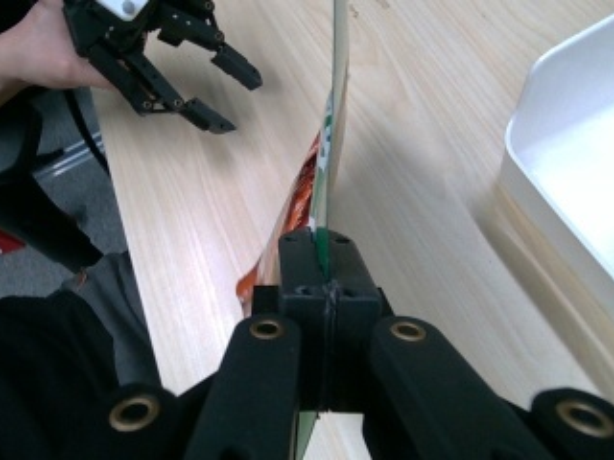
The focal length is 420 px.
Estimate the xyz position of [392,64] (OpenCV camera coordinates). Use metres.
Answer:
(0.069, -0.137, 0.349)

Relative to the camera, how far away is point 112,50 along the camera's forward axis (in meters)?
0.28

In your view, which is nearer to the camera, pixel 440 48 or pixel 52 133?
pixel 440 48

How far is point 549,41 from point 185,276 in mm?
329

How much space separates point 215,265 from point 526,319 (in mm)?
212

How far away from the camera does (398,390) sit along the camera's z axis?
0.06 m

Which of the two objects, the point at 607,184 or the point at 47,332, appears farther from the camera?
the point at 47,332

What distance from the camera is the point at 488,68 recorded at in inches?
12.98

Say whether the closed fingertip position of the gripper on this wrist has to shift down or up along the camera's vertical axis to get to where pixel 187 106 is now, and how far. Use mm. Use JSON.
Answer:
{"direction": "up", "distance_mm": 98}

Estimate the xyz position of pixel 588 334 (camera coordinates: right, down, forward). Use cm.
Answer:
(16.2, 6.0, 25.5)

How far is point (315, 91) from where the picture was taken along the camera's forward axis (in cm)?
35.7

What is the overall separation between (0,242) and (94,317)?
102.4cm

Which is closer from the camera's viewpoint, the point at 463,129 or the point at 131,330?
the point at 463,129

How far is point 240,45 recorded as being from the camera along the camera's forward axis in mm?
396

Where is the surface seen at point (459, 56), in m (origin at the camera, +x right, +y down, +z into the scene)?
(0.119, -0.137, 0.339)

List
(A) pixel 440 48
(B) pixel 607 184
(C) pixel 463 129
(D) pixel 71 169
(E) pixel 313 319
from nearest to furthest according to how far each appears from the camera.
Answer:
1. (E) pixel 313 319
2. (B) pixel 607 184
3. (C) pixel 463 129
4. (A) pixel 440 48
5. (D) pixel 71 169

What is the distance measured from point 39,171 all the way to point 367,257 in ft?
4.46

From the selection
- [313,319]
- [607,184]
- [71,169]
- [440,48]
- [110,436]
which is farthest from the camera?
[71,169]

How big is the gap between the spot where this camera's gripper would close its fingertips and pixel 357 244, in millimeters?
192

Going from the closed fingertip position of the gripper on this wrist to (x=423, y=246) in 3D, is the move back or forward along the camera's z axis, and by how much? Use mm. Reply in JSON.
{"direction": "forward", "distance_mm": 179}

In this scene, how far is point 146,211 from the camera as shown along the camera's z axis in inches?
13.81

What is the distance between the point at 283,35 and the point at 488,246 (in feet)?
0.85

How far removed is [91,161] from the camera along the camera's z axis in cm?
125.6

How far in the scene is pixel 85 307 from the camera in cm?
40.9

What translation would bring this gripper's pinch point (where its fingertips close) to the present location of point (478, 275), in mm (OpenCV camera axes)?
(111, 22, 165)

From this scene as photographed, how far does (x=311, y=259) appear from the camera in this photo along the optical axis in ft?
0.32

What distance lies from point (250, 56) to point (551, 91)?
0.25 metres
